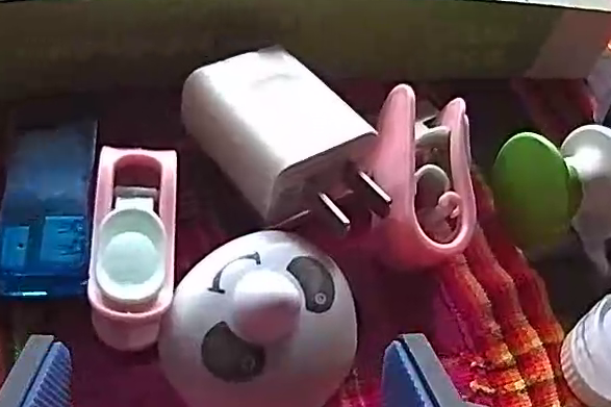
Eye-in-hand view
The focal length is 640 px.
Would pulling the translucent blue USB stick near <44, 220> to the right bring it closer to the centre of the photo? yes
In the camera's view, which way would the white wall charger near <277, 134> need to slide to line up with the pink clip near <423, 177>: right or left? right
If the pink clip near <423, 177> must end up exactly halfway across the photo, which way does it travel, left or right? left
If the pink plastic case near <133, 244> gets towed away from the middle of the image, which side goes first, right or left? left
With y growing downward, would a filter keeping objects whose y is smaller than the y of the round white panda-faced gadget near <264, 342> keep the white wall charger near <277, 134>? yes
